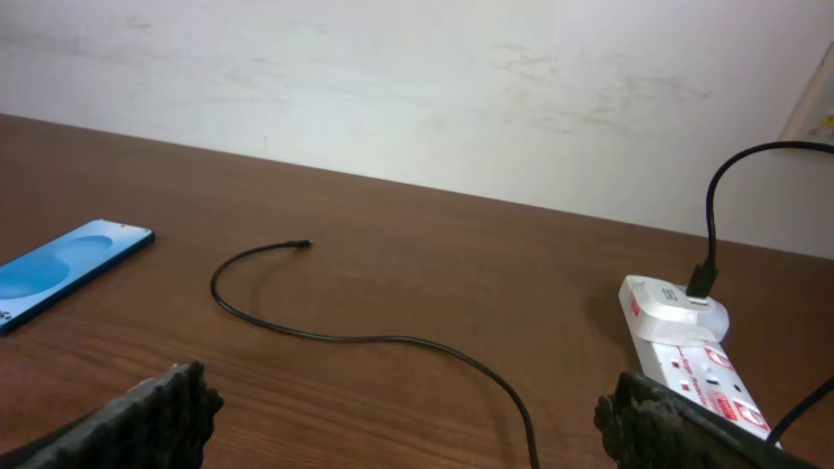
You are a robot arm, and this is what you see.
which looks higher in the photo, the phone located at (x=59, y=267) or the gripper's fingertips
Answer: In the photo, the phone located at (x=59, y=267) appears higher than the gripper's fingertips.
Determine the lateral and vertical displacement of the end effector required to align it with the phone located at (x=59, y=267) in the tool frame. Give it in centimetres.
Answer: Move 31.4 cm left and 11.0 cm down.
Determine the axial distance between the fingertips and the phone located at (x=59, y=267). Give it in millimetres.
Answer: Approx. 249 mm.
